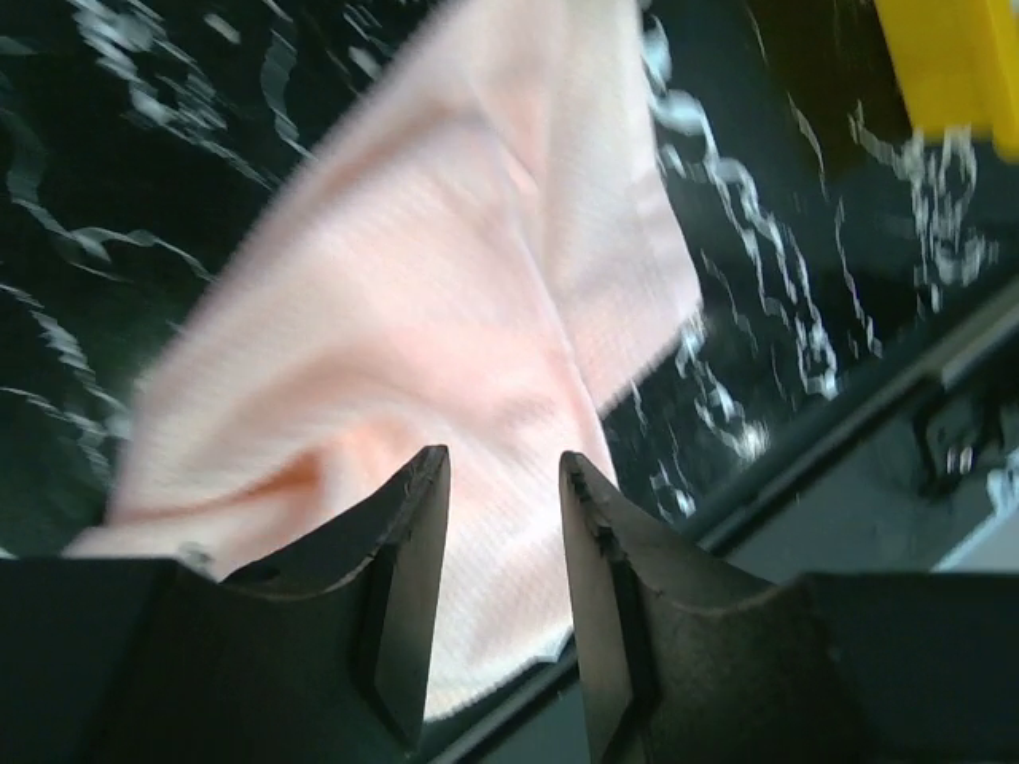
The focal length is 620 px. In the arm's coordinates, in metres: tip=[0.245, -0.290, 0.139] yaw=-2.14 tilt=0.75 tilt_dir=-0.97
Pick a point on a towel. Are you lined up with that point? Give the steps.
Towel: at (465, 277)
Going straight down, the gripper lands at: (414, 387)
Gap right in the picture: about 0.023 m
Gap up in the picture: about 0.044 m
Picture right, in the arm's axes = (cos(yaw), sin(yaw)) = (cos(-2.14), sin(-2.14)) = (-0.539, -0.842)
Picture up, in the arm's axes = (-sin(yaw), cos(yaw)) = (0.842, -0.539)
Move = gap right * picture right + gap up * picture up = 0.023 * (-0.539, -0.842) + 0.044 * (0.842, -0.539) = (0.025, -0.043) m
Target = tip + move = (0.245, -0.290) + (0.025, -0.043) = (0.270, -0.333) m
Distance to move = sqrt(0.025^2 + (-0.043)^2) = 0.050 m
Lined up (within 0.02 m)? 0.050 >= 0.02, so no
